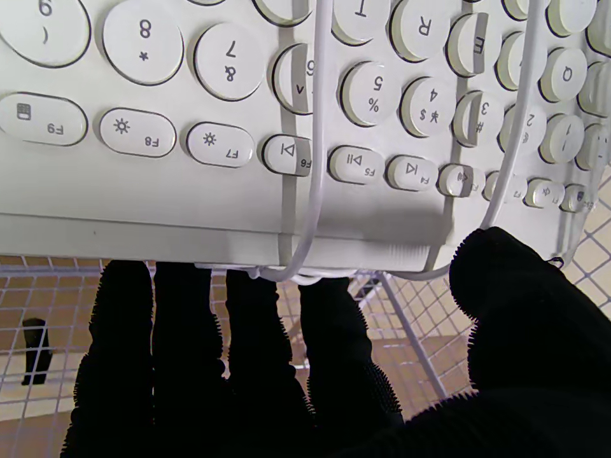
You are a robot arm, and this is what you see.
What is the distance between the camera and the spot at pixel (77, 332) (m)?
About 0.303 meters from the camera.
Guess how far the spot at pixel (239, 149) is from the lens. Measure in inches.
Maybe 3.4 inches.
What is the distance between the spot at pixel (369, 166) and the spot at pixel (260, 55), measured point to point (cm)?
About 4.1 centimeters.
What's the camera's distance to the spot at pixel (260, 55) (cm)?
7.9 centimeters, roughly.
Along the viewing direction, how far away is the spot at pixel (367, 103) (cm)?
It's about 9.1 centimeters away.
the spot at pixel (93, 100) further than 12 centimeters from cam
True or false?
False
